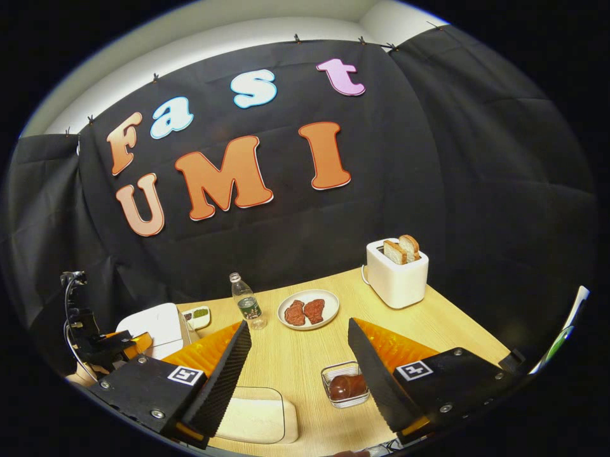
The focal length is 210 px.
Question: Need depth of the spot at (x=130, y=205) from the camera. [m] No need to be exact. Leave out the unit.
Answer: 0.71

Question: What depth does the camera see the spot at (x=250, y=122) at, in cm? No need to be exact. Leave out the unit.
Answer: 68

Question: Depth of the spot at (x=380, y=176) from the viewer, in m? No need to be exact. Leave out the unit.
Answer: 0.79

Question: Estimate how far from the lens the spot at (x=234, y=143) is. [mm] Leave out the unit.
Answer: 692

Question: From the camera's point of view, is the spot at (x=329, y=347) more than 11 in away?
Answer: Yes

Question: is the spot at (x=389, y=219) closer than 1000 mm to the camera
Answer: Yes

